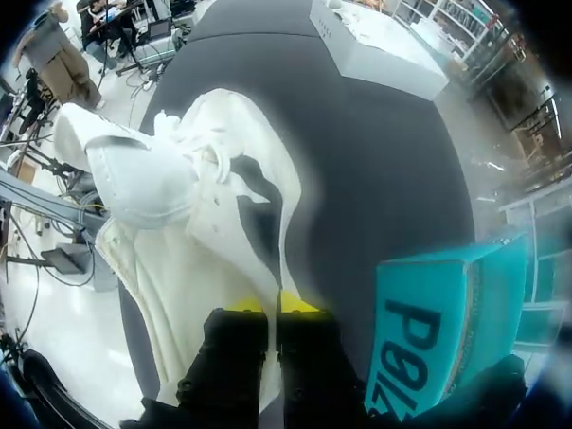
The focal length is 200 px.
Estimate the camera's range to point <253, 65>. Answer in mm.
326

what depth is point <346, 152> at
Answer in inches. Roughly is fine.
12

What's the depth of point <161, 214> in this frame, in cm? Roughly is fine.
19

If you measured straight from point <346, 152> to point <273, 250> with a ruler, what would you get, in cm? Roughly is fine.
19

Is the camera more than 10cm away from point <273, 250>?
yes

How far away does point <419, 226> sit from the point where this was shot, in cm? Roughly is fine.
29

